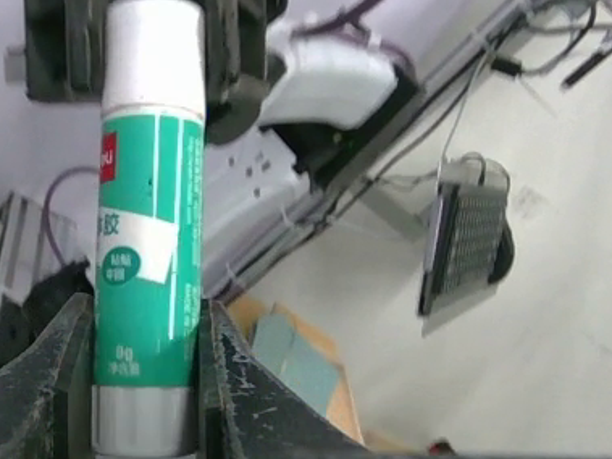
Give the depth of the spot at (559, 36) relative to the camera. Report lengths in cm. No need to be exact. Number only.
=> 77
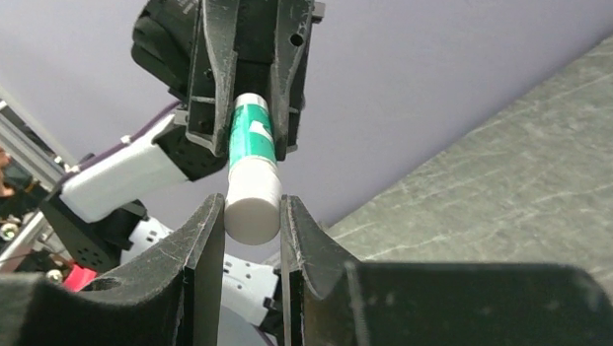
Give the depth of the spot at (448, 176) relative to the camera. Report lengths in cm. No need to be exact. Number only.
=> 76
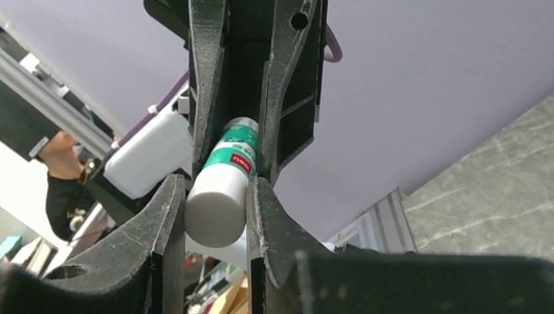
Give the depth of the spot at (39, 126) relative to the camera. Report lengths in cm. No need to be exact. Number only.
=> 91
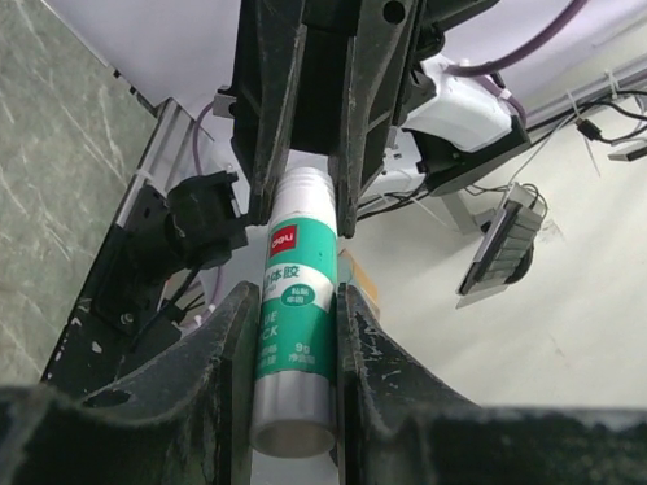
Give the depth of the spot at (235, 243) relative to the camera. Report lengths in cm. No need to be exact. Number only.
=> 57
